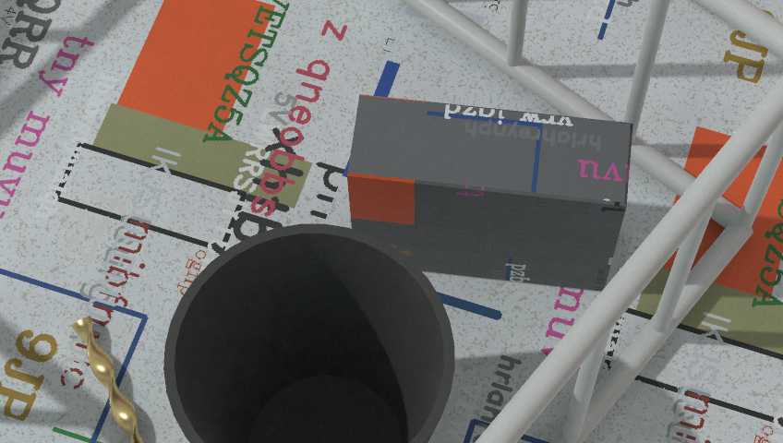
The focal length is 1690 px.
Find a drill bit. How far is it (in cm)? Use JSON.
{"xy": [108, 380], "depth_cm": 55.7}
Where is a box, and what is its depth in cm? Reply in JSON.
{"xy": [490, 189], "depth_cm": 51.3}
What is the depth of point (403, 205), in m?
0.530
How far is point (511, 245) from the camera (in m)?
0.548
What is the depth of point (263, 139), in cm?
60.0
